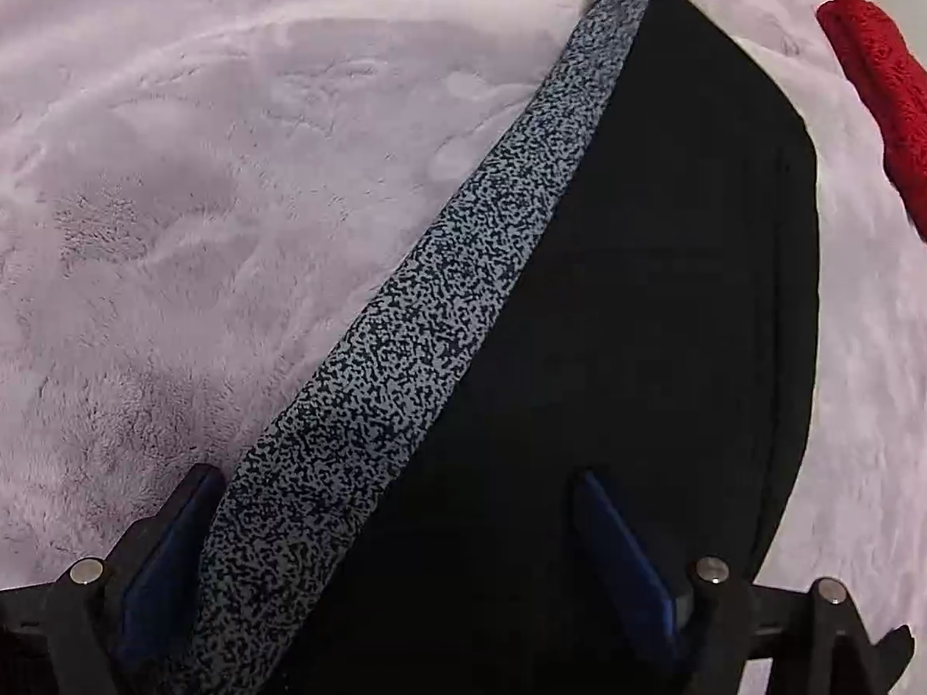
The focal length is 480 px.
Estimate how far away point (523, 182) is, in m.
0.14
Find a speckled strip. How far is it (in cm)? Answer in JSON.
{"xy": [447, 279], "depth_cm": 12.5}
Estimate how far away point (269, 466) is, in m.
0.10
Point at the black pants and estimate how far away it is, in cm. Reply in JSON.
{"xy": [628, 317], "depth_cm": 13.3}
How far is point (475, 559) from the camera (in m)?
0.11
